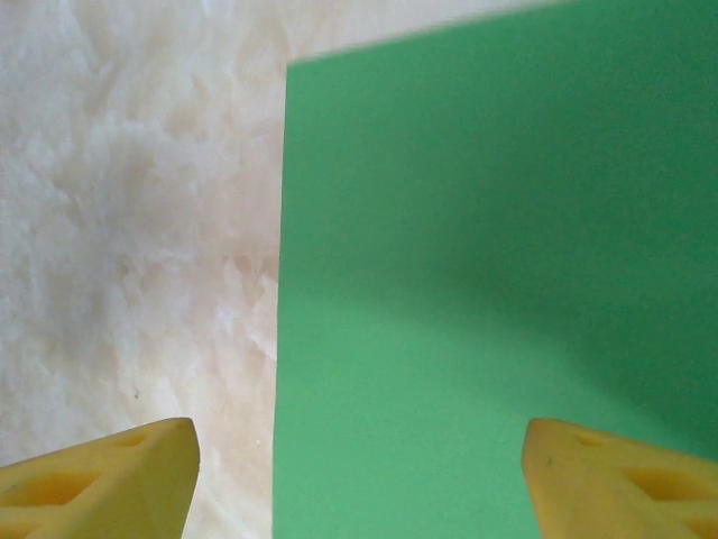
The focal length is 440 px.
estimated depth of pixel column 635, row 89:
100 mm
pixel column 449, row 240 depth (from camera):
129 mm
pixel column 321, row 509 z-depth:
163 mm
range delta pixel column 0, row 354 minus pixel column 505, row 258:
237 mm
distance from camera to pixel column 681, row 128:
96 mm
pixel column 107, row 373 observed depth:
253 mm
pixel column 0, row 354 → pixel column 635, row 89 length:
453 mm
